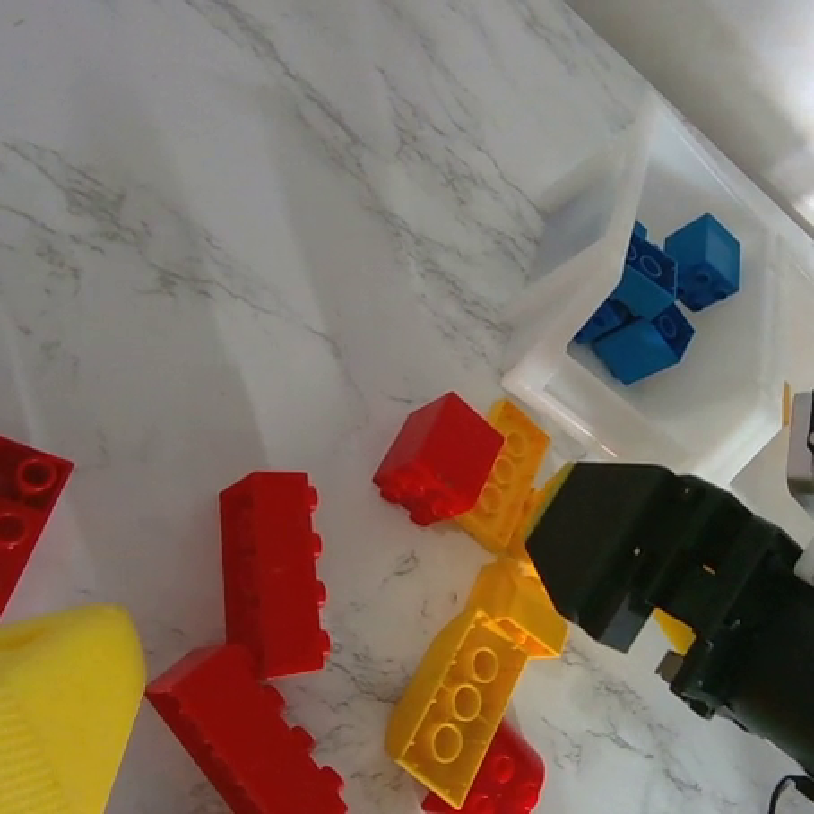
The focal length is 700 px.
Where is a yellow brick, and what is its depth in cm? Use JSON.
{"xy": [445, 718], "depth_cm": 25.3}
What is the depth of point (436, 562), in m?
0.29
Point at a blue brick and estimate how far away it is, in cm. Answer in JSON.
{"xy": [705, 251], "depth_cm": 38.2}
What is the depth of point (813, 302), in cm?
44.7
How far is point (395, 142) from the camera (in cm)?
34.9
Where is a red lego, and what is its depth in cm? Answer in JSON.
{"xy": [438, 465], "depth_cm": 26.8}
